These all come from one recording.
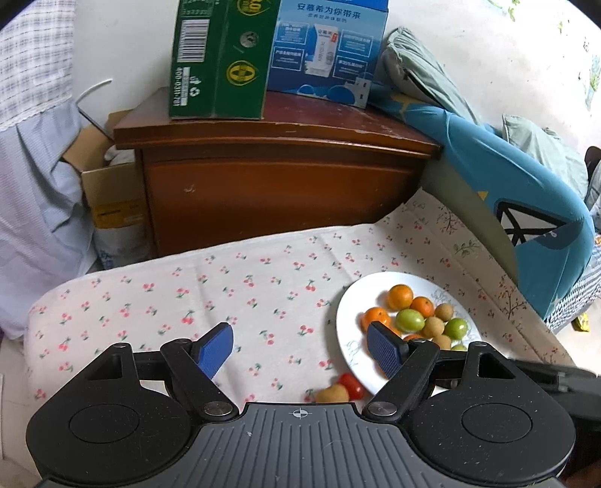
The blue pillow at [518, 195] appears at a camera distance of 29.0 cm.
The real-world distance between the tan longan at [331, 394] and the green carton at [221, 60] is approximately 35.8 cm.
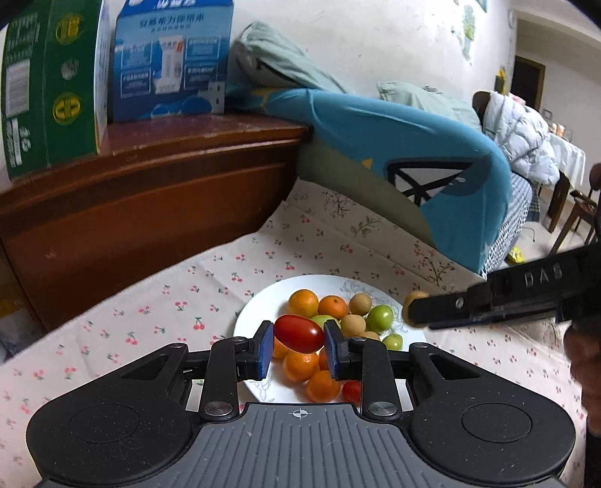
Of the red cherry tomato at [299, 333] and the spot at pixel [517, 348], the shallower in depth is the red cherry tomato at [299, 333].
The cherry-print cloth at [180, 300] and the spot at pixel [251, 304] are 8.6 cm apart.
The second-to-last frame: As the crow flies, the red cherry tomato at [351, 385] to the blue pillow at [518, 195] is 32.5 cm.
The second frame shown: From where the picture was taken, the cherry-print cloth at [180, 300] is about 30.2 cm away.
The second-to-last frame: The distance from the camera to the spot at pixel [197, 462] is 4.3 cm.
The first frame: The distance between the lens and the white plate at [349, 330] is 29.6 cm.
